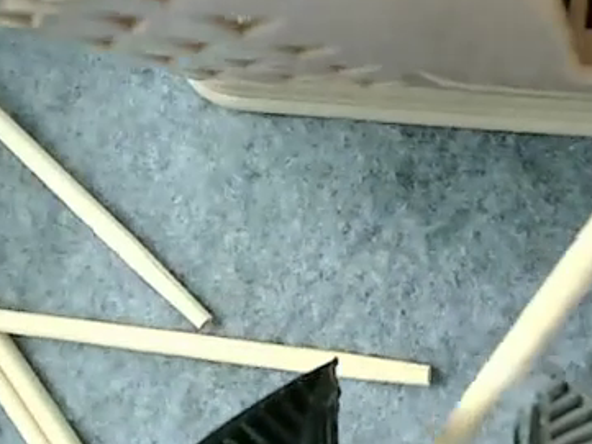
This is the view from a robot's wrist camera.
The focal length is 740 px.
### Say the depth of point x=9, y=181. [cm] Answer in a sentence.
It's 19.8 cm away.

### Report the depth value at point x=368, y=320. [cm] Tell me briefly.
Roughly 15.8 cm from the viewpoint.

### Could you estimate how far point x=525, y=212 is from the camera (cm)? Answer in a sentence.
I'd estimate 14.3 cm.

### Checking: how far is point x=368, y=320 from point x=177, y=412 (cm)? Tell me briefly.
Roughly 5.4 cm in a straight line.

